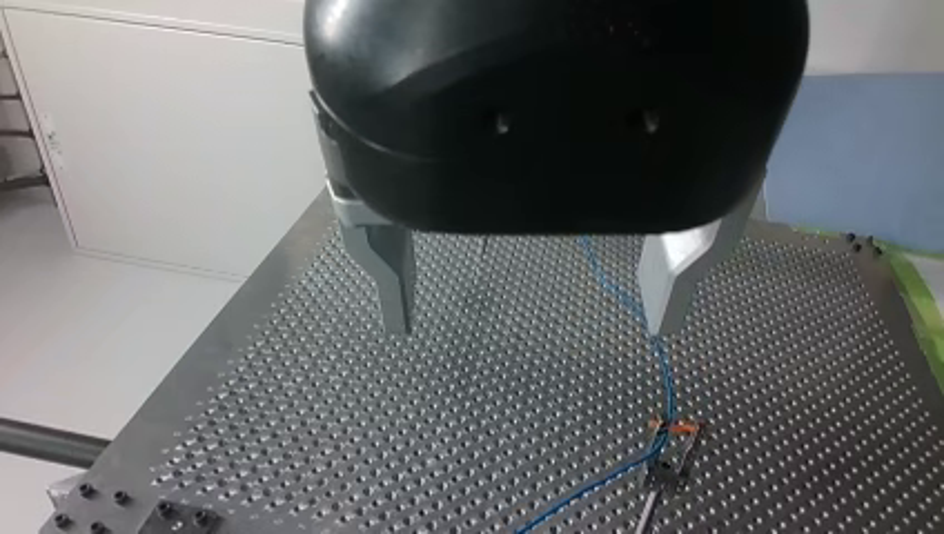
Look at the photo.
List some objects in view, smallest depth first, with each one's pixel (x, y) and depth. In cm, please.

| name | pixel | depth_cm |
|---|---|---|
| blue cable | [620, 294] | 84.3 |
| blue panel | [858, 154] | 117.5 |
| white cabinet | [188, 150] | 170.1 |

